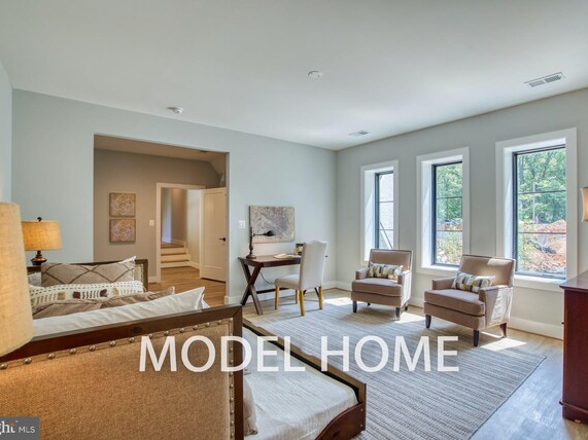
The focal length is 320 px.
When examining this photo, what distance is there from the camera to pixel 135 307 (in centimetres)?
130

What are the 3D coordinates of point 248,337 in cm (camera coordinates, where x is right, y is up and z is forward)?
(-29, -77, 207)

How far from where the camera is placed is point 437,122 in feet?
14.2

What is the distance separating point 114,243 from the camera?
20.1 feet

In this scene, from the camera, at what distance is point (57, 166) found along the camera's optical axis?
350 centimetres

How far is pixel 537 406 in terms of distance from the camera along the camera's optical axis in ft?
7.09

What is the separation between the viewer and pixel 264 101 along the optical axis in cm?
358

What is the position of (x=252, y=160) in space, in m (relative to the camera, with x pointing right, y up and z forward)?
(-0.64, 0.93, 4.98)

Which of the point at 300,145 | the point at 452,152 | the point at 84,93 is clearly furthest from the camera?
the point at 300,145

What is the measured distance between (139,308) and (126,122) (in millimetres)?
3350

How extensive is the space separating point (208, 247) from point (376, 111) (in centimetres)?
451

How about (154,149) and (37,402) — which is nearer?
(37,402)

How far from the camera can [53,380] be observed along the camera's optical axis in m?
0.83

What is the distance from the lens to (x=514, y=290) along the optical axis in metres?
3.69

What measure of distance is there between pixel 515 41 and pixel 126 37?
288 cm

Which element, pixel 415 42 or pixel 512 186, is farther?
pixel 512 186

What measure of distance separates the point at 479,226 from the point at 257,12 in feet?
11.6

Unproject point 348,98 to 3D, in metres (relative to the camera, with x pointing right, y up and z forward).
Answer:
(0.60, 1.34, 3.48)

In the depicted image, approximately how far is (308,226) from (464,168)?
2.63 meters

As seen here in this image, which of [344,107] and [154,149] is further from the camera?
[154,149]

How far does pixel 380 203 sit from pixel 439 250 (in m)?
1.32

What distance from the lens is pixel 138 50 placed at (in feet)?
8.29

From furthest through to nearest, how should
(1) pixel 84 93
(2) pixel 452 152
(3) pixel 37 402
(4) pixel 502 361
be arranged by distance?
(2) pixel 452 152 → (1) pixel 84 93 → (4) pixel 502 361 → (3) pixel 37 402
